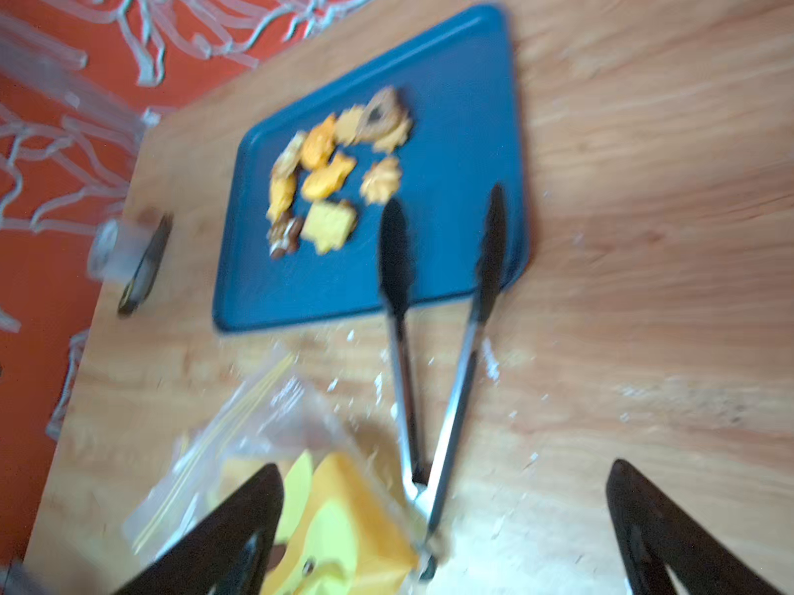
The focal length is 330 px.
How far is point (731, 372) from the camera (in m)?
0.188
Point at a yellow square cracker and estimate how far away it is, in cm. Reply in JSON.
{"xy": [330, 221], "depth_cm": 33.7}
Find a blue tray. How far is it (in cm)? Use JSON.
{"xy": [449, 71], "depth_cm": 33.0}
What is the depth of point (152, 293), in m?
0.507
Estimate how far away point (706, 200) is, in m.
0.212
